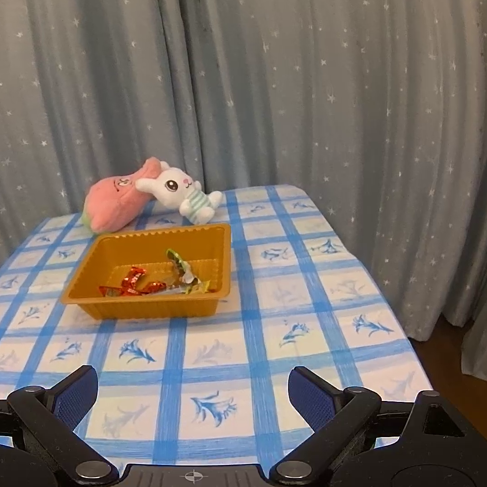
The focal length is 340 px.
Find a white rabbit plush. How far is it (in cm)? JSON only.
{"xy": [182, 194], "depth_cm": 75.0}
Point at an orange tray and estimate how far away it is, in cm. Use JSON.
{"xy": [202, 246], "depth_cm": 65.3}
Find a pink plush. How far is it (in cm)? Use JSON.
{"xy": [114, 200], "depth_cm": 77.5}
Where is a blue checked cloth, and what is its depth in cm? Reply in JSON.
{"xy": [190, 390], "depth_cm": 42.9}
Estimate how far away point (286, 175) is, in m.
0.998
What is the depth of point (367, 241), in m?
1.159
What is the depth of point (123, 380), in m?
0.458
